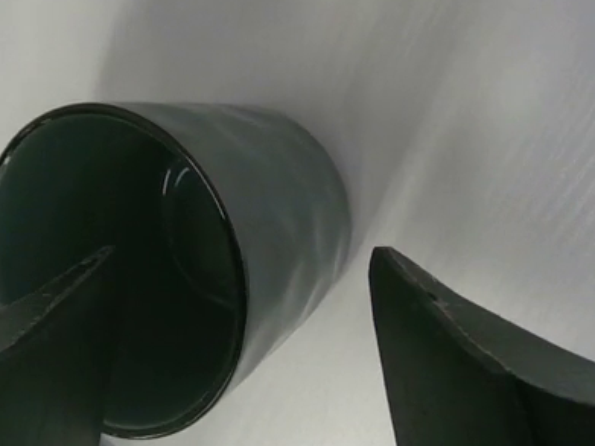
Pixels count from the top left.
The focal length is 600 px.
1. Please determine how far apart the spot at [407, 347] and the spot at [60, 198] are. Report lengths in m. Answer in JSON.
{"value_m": 0.113}
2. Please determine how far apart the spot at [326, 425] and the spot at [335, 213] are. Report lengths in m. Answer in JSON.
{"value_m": 0.090}
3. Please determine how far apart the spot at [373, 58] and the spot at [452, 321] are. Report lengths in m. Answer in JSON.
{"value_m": 0.122}
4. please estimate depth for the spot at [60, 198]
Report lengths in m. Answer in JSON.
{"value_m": 0.175}
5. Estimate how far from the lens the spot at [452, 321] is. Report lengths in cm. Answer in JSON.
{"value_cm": 9.9}
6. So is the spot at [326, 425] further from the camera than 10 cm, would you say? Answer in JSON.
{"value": true}
